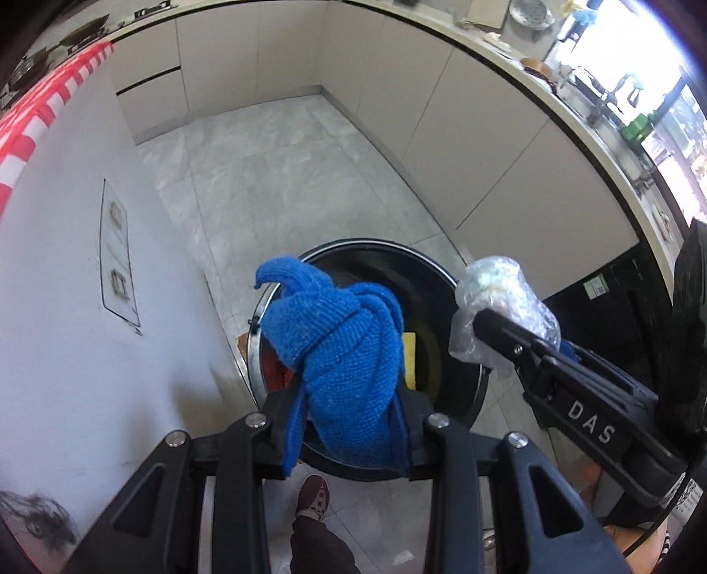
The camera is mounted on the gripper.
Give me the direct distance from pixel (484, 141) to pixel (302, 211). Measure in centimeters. approx. 78.2 cm
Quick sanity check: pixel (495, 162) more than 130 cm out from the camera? no
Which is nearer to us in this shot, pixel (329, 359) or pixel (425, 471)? pixel (425, 471)
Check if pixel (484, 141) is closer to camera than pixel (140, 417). no
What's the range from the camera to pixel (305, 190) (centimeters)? approx. 113.4 cm
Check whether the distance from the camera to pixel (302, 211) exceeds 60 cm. yes
